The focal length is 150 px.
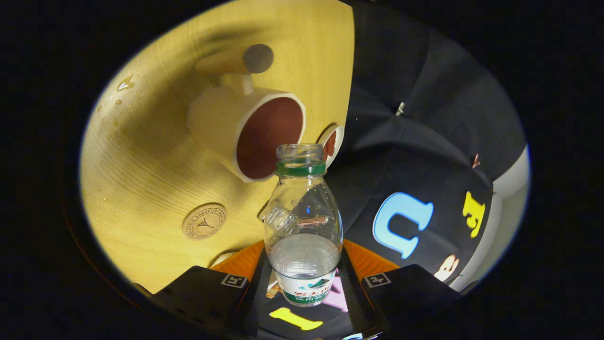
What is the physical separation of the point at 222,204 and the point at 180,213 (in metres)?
0.099

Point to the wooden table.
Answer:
[141, 180]

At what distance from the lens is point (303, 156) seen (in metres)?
0.096

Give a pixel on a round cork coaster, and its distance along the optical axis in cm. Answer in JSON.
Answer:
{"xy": [203, 221], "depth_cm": 22.3}

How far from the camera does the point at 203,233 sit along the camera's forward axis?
230 millimetres

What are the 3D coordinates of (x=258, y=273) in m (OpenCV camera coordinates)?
(-0.032, 0.075, 0.081)

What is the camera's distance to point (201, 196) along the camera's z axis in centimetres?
20.1

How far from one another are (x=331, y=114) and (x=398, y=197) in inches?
20.42

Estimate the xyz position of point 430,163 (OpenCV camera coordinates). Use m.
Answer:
(0.748, -0.090, 0.707)

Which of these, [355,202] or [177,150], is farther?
[355,202]

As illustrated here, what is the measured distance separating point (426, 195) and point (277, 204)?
82.8 cm

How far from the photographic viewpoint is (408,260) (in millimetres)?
487

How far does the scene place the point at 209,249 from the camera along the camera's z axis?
26.4 centimetres

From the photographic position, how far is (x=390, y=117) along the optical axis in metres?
0.819

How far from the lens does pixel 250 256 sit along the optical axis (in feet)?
0.336

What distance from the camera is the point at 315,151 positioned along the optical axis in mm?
98

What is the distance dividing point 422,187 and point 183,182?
0.908m

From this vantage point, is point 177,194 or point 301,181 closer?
point 301,181

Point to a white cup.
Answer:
[246,134]

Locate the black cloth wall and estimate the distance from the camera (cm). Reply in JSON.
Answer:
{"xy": [424, 141], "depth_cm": 75.7}

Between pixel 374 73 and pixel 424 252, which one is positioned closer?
pixel 424 252

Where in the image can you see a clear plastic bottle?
(304,222)
